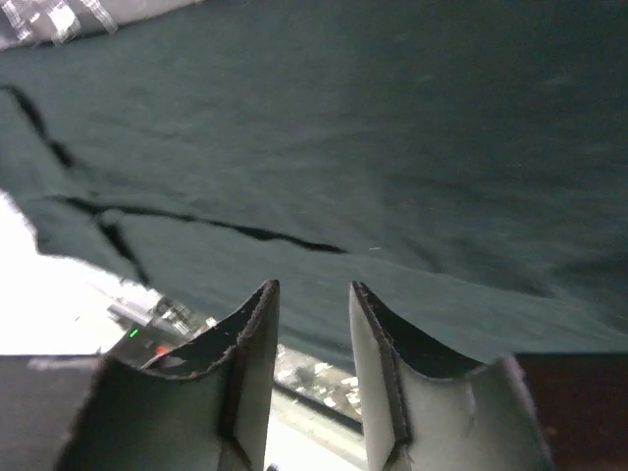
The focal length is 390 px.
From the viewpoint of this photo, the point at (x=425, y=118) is 129 millimeters away.
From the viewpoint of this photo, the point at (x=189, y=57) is 167 millimeters away.
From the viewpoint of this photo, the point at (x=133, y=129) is 226 millimeters away.
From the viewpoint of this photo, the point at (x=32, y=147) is 320 millimeters away.
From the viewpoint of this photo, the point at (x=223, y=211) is 239 millimeters away.
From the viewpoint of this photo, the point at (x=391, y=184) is 156 millimeters away.
